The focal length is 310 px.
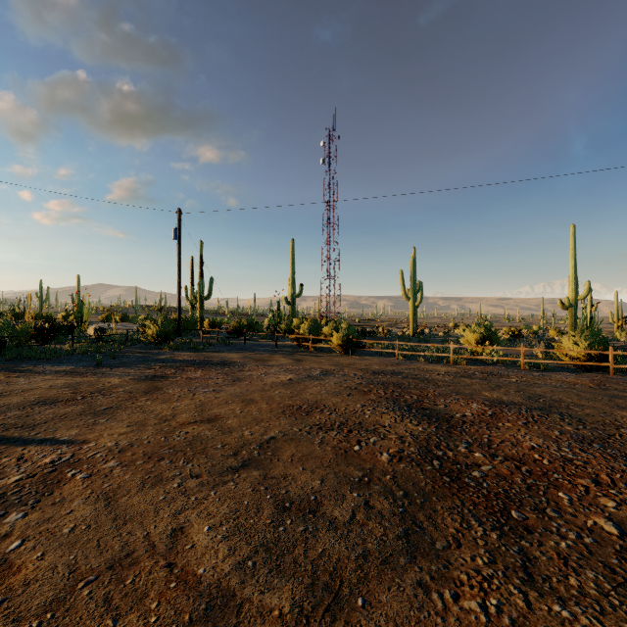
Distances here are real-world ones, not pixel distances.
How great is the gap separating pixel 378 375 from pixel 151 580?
823 cm

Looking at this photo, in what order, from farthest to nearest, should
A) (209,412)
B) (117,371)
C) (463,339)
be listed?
(463,339) > (117,371) > (209,412)

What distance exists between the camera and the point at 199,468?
3676 millimetres

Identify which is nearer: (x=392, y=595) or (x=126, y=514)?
(x=392, y=595)

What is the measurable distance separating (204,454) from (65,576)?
192 centimetres

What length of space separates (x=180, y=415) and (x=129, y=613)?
4005 millimetres

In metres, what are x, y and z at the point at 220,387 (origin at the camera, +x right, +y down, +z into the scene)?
(-2.36, 1.89, 8.01)

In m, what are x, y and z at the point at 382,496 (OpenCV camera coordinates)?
(0.70, 1.85, 3.18)

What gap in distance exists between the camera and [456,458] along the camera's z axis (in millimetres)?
4035

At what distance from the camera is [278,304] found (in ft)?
99.1

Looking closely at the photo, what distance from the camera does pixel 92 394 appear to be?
7.41 meters

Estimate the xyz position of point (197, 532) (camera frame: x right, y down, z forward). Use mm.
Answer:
(-974, 1836, 2629)

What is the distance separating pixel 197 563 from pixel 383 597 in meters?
1.34

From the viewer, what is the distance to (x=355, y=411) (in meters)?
5.89

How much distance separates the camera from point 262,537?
256 cm

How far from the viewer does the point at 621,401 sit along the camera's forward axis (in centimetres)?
696

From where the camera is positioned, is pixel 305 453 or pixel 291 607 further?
pixel 305 453

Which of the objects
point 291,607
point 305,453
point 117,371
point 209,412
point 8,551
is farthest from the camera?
point 117,371

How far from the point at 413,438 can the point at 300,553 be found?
2.67 meters

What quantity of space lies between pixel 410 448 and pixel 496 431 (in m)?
1.66

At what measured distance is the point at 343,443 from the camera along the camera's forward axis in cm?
447

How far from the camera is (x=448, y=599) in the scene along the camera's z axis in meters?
2.03

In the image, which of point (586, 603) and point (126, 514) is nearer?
point (586, 603)
